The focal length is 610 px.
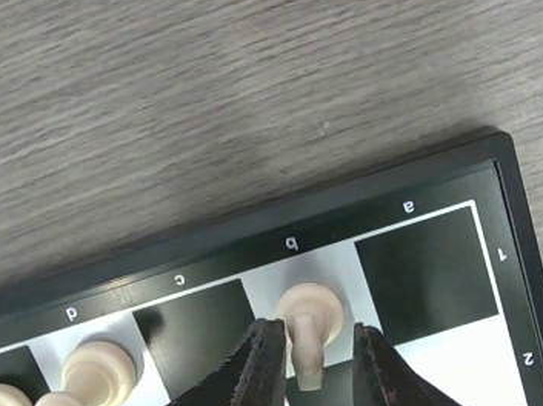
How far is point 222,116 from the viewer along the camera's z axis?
0.171 metres

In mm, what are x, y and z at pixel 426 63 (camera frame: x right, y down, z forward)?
(42, -37, 162)

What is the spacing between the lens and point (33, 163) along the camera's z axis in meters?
0.179

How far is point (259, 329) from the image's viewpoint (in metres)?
0.135

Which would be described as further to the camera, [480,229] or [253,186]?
[253,186]

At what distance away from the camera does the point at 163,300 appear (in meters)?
0.164

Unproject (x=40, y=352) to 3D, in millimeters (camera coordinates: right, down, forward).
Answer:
(-64, 42, 170)

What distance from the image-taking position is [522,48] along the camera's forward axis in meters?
0.159

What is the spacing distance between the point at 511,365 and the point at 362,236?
5.6cm

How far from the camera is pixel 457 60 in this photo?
0.161 metres

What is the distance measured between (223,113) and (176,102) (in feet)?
0.043

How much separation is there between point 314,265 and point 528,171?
6.6 cm

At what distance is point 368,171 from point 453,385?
6.4cm

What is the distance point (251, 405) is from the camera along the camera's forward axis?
0.090 meters

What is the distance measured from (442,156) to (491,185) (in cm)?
1.5

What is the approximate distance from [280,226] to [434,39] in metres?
0.064

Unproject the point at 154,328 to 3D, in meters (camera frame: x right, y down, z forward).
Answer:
(-0.032, 0.034, 0.166)

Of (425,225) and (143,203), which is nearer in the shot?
(425,225)

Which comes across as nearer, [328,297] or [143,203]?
[328,297]

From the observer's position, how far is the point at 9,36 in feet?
0.567

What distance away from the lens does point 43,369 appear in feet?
0.562
